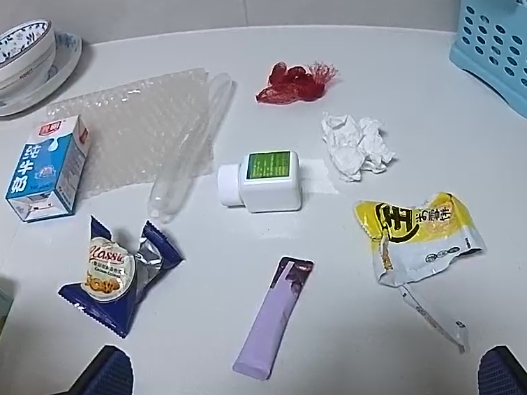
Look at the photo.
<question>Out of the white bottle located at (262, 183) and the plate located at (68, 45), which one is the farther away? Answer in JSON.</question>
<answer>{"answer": "plate"}</answer>
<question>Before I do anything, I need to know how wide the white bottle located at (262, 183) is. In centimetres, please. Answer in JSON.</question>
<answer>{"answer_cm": 7.0}</answer>
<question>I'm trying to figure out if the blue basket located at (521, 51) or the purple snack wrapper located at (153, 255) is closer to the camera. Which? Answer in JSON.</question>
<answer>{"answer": "purple snack wrapper"}</answer>
